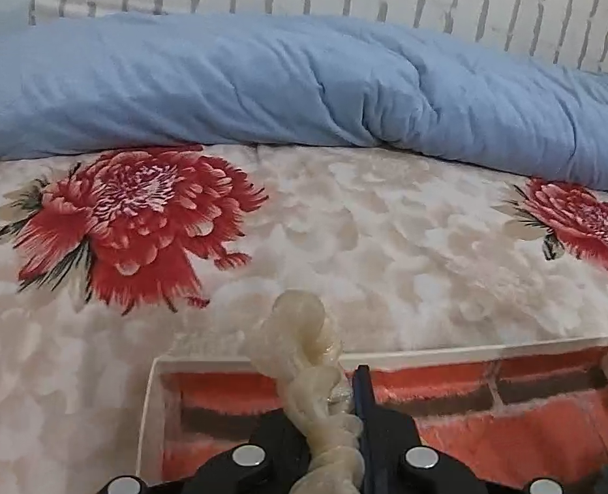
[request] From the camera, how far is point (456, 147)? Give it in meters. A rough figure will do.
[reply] I'd estimate 0.50 meters.
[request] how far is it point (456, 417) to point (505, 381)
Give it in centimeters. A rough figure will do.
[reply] Looks like 5 centimeters.
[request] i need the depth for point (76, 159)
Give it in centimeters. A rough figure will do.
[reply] Approximately 46 centimeters.
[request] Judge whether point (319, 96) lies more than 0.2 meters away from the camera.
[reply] Yes.
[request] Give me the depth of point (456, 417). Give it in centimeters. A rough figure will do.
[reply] It's about 22 centimeters away.
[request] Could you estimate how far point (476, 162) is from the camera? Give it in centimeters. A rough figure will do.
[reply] The camera is 52 centimeters from point (476, 162).
